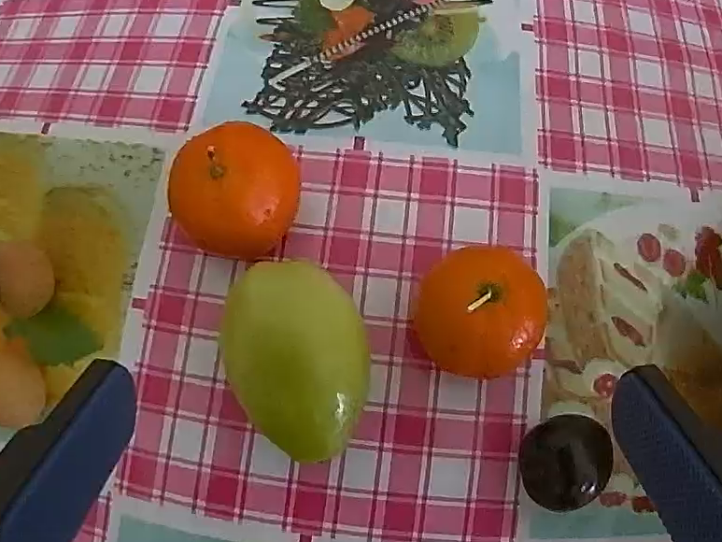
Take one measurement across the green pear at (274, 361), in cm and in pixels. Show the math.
True span ≈ 3.6 cm
Edges: (223, 361), (369, 361)
Span in the image = 369 - 223 = 146 px
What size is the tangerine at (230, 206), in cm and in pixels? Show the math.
True span ≈ 3.8 cm
Edges: (221, 255), (246, 121)
Span in the image = sqrt((246 - 221)^2 + (255 - 121)^2) = 136 px
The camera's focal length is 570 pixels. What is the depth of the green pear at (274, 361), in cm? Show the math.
Distance = focal length * true span / span in the image = 570 * 3.6 / 146 = 14.1 cm
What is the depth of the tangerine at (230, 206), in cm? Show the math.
Distance = focal length * true span / span in the image = 570 * 3.8 / 136 = 15.9 cm
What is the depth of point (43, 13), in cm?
22.0
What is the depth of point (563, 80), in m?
0.201
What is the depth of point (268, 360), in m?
0.132
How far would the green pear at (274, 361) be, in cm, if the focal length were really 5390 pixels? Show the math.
Distance = focal length * true span / span in the image = 5390 * 3.6 / 146 = 132.9 cm
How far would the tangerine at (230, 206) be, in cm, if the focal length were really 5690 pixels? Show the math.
Distance = focal length * true span / span in the image = 5690 * 3.8 / 136 = 159.0 cm
